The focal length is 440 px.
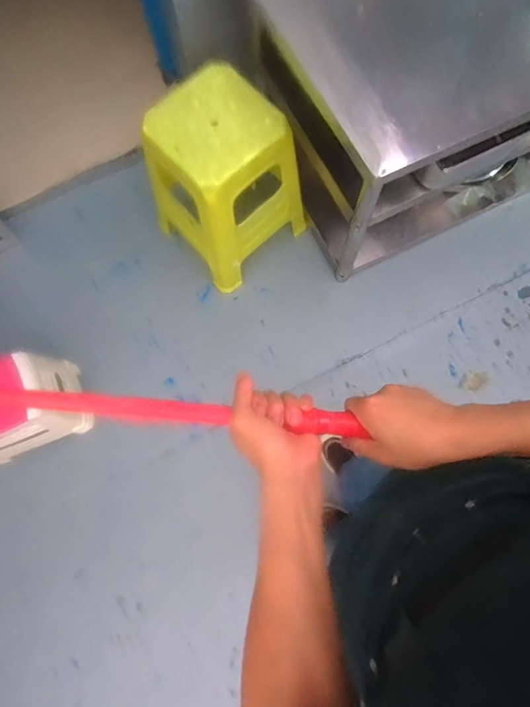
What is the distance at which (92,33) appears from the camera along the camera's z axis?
1524 mm

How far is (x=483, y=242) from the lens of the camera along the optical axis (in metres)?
1.49

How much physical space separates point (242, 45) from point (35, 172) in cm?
92.3

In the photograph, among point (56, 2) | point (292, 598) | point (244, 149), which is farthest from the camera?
point (56, 2)

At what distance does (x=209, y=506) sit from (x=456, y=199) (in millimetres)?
1295

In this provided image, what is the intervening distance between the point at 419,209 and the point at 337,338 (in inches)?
20.72

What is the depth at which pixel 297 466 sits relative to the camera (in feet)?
1.30

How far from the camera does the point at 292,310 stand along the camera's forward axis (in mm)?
1434

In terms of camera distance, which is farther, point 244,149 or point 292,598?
point 244,149

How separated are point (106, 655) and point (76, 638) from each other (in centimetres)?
9.4

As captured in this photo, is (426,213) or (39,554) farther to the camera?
(426,213)

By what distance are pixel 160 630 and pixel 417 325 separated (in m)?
1.20

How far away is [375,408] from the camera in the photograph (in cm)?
41.1

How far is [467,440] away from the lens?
372mm

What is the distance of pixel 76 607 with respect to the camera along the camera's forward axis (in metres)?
1.24

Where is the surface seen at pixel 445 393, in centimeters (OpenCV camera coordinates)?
(56.6, 12.6, 137.4)

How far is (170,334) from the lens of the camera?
1.42m

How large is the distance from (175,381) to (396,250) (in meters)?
0.84

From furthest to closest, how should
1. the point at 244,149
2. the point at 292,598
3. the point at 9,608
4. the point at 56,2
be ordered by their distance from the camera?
the point at 56,2 → the point at 9,608 → the point at 244,149 → the point at 292,598

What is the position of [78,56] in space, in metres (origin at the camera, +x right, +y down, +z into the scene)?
(-0.661, -1.055, 1.553)

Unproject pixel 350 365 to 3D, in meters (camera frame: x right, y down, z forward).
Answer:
(0.271, 0.037, 1.385)

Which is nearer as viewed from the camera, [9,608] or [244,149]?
[244,149]

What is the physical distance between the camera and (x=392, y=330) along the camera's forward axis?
141.4cm
